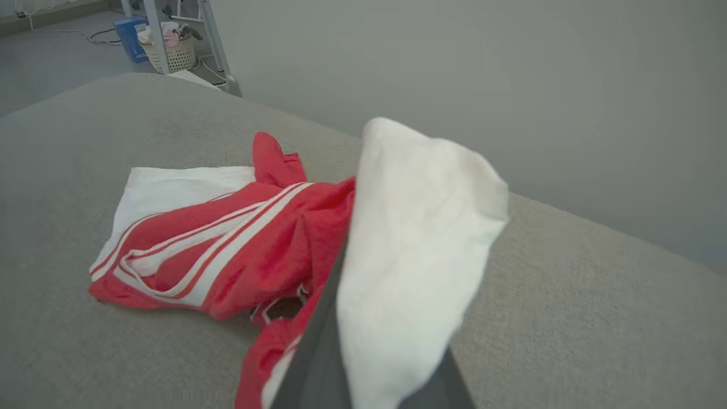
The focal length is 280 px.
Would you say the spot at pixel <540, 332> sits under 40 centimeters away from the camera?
Yes.
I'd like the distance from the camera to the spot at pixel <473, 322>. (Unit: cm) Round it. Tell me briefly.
22 centimeters, roughly.
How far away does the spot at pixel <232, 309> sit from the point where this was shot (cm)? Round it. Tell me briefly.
Maybe 17 centimeters.
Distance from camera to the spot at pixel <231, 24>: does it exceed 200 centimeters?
No.
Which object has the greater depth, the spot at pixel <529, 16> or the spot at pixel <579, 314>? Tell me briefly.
The spot at pixel <529, 16> is further.
